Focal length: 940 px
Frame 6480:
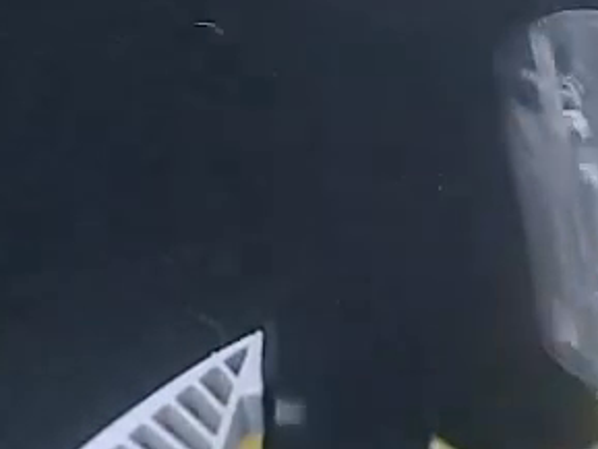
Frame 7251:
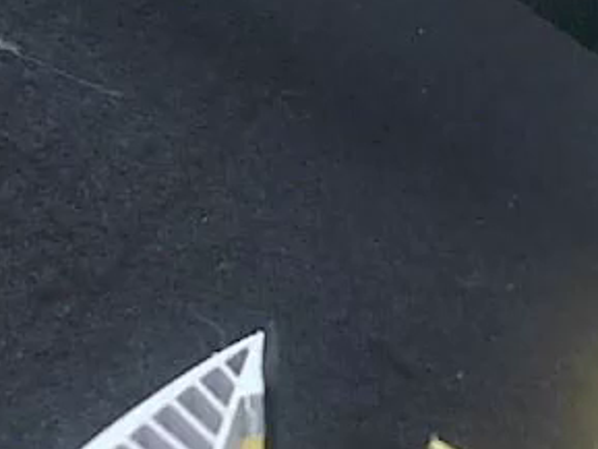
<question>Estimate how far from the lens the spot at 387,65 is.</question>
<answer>32.7 cm</answer>
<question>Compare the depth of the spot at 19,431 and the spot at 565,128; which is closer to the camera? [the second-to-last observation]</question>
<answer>the spot at 19,431</answer>
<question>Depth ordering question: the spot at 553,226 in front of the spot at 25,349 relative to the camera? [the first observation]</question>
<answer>no</answer>
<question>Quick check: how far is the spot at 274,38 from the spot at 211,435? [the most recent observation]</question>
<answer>21.6 cm</answer>
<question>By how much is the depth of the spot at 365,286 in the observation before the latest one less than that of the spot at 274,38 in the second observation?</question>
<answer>9.3 cm</answer>
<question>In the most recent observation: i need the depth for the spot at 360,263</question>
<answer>26.5 cm</answer>
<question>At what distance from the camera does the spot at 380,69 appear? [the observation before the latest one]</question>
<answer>25.6 cm</answer>
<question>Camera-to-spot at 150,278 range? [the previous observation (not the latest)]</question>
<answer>20.1 cm</answer>
